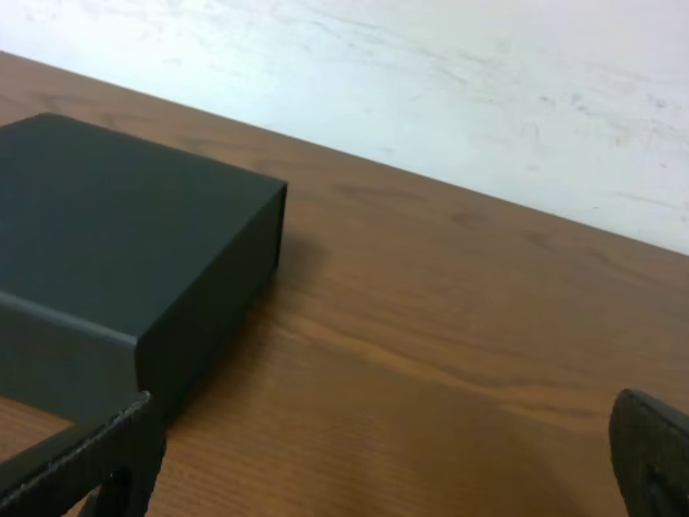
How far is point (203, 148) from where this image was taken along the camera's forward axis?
55.3 cm

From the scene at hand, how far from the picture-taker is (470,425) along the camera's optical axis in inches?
11.76

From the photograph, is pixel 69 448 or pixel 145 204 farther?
pixel 145 204

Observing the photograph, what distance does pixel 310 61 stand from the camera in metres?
0.598

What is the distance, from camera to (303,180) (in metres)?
0.534

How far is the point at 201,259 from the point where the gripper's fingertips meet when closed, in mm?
191

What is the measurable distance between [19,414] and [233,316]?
0.124m

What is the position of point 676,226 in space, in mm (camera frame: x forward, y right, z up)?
(551, 417, 40)

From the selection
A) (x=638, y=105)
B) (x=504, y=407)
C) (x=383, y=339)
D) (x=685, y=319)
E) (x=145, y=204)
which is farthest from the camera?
(x=638, y=105)

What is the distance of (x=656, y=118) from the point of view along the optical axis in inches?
19.75

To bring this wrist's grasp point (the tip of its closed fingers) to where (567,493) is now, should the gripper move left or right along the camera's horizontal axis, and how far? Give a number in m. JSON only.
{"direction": "right", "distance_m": 0.127}

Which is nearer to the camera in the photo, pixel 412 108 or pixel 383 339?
pixel 383 339

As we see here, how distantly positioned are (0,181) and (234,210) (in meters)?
0.134

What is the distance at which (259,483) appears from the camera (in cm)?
24.9

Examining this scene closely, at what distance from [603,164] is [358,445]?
467 mm

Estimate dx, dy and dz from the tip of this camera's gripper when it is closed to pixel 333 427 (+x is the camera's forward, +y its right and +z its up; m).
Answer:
(0.188, -0.013, -0.068)

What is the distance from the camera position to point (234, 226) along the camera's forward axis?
0.293m

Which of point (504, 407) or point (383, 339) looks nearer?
point (504, 407)

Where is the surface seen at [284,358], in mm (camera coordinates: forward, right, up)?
(320, -40, -68)

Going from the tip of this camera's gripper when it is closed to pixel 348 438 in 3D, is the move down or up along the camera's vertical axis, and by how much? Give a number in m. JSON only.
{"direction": "down", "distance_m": 0.073}

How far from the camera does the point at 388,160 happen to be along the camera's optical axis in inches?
24.79

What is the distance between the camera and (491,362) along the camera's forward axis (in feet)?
1.144

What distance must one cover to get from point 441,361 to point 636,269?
0.315m

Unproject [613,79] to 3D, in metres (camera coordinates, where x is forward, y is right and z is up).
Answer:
(0.498, 0.303, 0.201)

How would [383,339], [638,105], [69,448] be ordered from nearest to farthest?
[69,448], [383,339], [638,105]

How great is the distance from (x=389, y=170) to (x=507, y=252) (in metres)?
0.194

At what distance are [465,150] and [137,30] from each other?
0.478 metres
